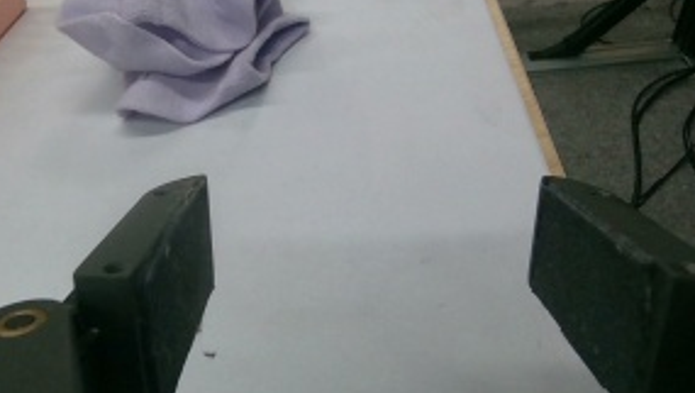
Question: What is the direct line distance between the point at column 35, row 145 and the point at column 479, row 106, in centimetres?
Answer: My estimate is 19 centimetres.

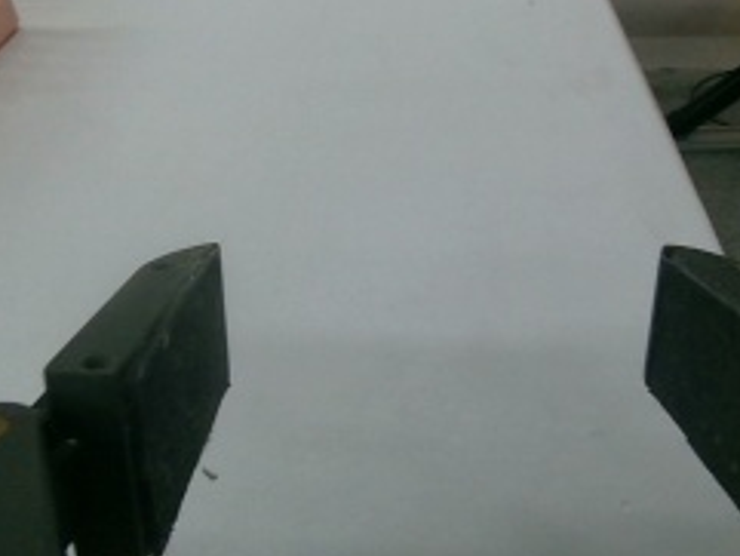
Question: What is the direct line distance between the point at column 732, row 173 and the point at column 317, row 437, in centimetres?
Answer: My estimate is 128 centimetres.

